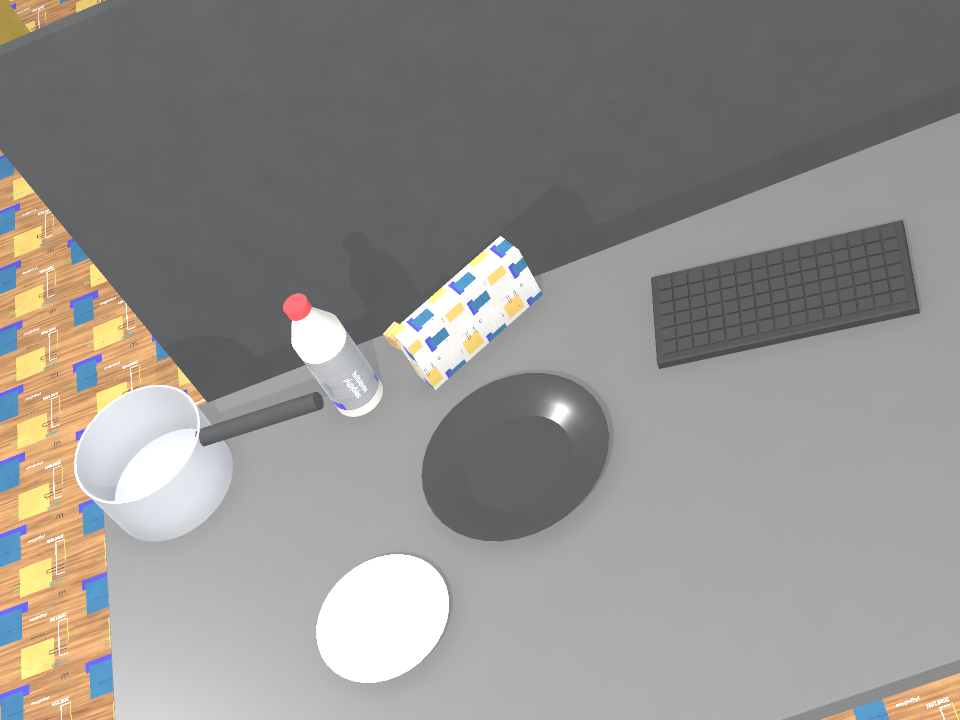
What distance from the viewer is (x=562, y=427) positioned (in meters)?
2.176

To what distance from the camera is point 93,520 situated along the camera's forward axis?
340.9cm

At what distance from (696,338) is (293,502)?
52.0 cm

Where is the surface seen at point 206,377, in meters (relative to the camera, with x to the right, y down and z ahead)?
(-0.423, 0.027, 2.909)

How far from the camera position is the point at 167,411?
7.734 feet

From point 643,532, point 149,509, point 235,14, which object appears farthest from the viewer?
point 235,14

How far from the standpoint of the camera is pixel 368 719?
2.043 meters

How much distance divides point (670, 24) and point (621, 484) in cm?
74.0

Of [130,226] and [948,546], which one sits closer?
[948,546]

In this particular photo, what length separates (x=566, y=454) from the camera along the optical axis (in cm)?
215.1

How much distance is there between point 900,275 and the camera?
211.8 centimetres

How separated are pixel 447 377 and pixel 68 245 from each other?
1809 mm

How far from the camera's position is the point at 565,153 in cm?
268.4

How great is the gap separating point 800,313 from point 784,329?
26 mm

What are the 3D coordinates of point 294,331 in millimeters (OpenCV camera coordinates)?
(-217, -33, 2198)

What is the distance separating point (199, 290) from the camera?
2.763 m

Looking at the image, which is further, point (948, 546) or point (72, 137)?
point (72, 137)
